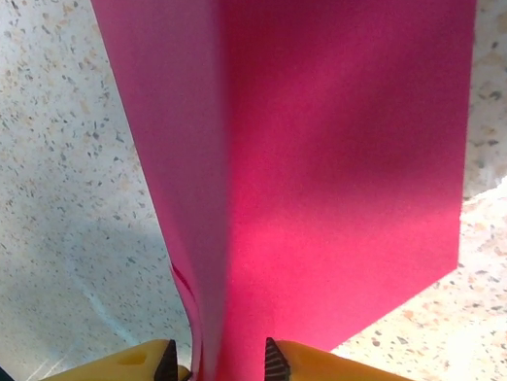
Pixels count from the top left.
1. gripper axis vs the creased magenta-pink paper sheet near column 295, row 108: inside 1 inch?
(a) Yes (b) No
(b) No
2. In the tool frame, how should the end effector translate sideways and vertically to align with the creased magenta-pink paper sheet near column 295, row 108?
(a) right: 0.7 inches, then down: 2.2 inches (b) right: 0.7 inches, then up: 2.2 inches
(b) right: 0.7 inches, then up: 2.2 inches
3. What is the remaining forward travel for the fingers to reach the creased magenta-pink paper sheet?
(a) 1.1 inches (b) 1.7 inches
(a) 1.1 inches
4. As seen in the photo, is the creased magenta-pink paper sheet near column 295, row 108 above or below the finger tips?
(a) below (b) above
(b) above
